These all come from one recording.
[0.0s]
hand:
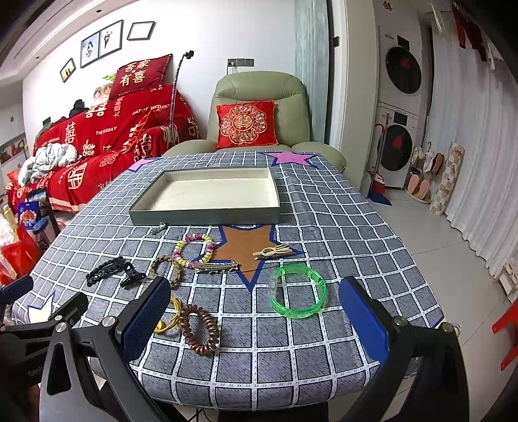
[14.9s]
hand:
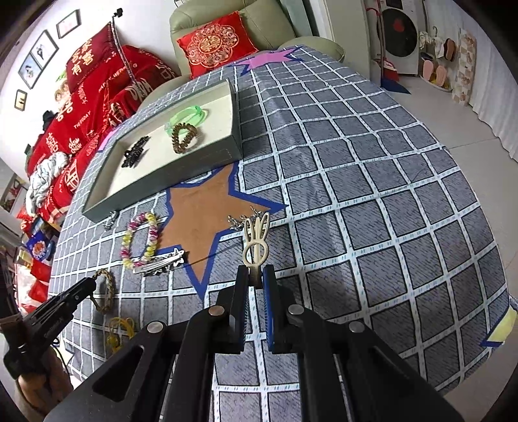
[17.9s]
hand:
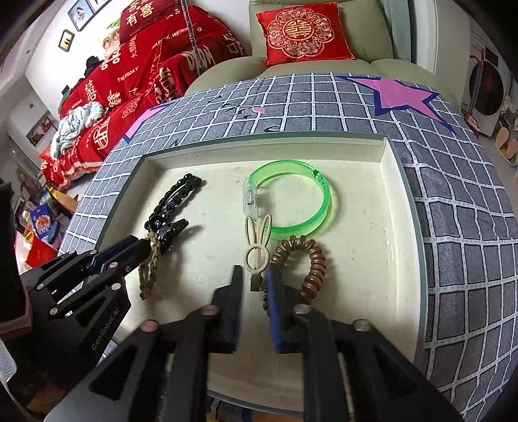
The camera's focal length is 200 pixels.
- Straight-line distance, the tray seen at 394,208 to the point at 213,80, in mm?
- 729mm
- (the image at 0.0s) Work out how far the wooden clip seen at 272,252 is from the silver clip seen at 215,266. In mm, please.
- 85mm
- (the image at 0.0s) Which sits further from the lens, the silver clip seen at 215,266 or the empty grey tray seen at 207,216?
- the empty grey tray
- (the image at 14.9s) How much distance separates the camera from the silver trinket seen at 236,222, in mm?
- 178mm
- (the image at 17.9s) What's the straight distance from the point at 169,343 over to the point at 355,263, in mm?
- 131mm
